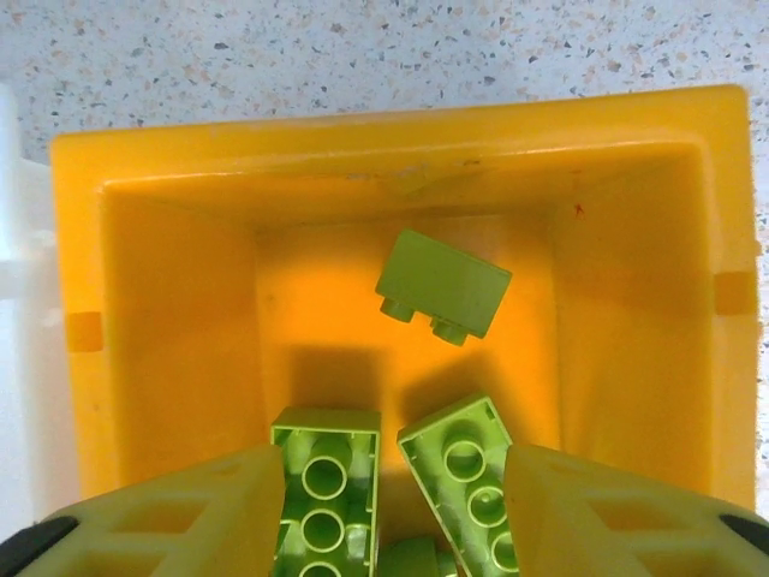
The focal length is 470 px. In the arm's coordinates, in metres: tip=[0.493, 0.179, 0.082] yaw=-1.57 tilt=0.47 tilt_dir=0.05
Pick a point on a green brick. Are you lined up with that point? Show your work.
Green brick: at (454, 450)
Going straight down, the gripper lands at: (397, 399)
Offset right in the picture ≈ 0.018 m
Offset up in the picture ≈ -0.014 m
Picture right, in the arm's axes = (cos(yaw), sin(yaw)) = (cos(-1.57), sin(-1.57)) = (0.001, -1.000)
Picture up, in the arm's axes = (-sin(yaw), cos(yaw)) = (1.000, 0.001)
Move = offset right * picture right + offset up * picture up = 0.018 * (0.001, -1.000) + (-0.014) * (1.000, 0.001) = (-0.014, -0.018) m
Goal = tip + move = (0.493, 0.179) + (-0.014, -0.018) = (0.479, 0.161) m
Length of the move = sqrt((-0.014)^2 + (-0.018)^2) = 0.023 m
Lined up (within 0.02 m)? 0.023 >= 0.02, so no
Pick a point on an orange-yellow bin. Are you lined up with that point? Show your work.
Orange-yellow bin: at (225, 247)
Going straight down, the gripper lands at: (397, 399)
Offset right in the picture ≈ -0.046 m
Offset up in the picture ≈ 0.048 m
Picture right, in the arm's axes = (cos(yaw), sin(yaw)) = (cos(-1.57), sin(-1.57)) = (0.001, -1.000)
Picture up, in the arm's axes = (-sin(yaw), cos(yaw)) = (1.000, 0.001)
Move = offset right * picture right + offset up * picture up = -0.046 * (0.001, -1.000) + 0.048 * (1.000, 0.001) = (0.048, 0.046) m
Goal = tip + move = (0.493, 0.179) + (0.048, 0.046) = (0.541, 0.225) m
Length of the move = sqrt(0.048^2 + 0.046^2) = 0.066 m
Lined up (within 0.02 m)? 0.066 >= 0.02, so no
